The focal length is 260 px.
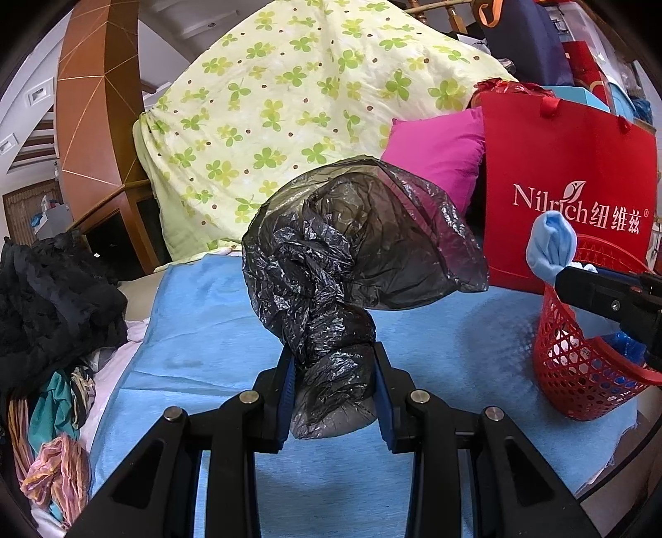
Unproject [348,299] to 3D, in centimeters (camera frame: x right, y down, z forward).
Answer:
(0.7, 0.5, 10.3)

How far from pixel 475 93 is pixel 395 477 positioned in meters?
0.800

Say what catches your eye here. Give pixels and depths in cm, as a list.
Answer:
- blue sheet (207, 331): 52.7 cm
- crumpled black bag (356, 256): 9.5 cm

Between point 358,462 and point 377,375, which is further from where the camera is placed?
point 358,462

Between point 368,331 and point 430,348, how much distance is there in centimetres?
27.3

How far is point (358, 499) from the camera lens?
0.186 m

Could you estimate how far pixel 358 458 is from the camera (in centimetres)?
23.0

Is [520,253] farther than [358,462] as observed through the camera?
Yes

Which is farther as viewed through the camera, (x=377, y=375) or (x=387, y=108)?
(x=387, y=108)

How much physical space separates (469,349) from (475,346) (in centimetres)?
1.2

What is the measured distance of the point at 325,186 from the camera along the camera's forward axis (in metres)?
0.096

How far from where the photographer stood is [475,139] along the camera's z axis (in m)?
0.420

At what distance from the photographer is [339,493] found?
19.6cm

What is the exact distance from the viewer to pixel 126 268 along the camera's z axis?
2.903 feet

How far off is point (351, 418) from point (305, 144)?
43.42 inches

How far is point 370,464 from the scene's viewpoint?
219mm

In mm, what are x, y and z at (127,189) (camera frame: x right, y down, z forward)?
(-834, -403, 748)

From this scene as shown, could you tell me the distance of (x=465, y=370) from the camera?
0.291m
